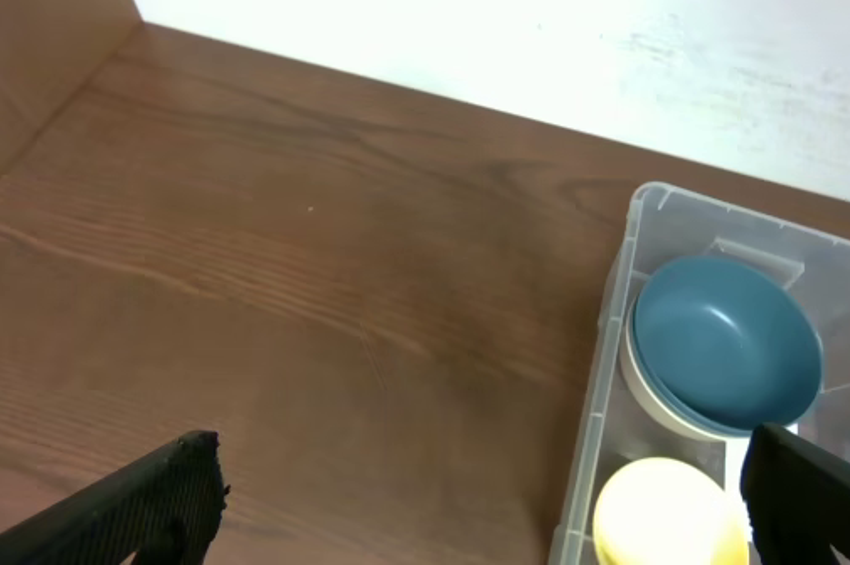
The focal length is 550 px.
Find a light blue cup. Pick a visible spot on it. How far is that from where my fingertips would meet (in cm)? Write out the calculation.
Where the fingertips would meet: pixel (465, 456), depth: about 9.5 cm
Light blue cup: pixel (724, 347), depth: about 52.8 cm
Ahead = object depth - fingertip depth = 52.8 - 9.5 = 43.3 cm
Right of the fingertips: about 24.7 cm
Down from the fingertips: about 4.8 cm
Total distance = sqrt(ahead^2 + right^2 + down^2) = sqrt(43.3^2 + 24.7^2 + 4.8^2) = 50.1 cm
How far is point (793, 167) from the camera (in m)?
0.68
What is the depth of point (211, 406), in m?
0.49
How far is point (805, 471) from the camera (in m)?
0.07
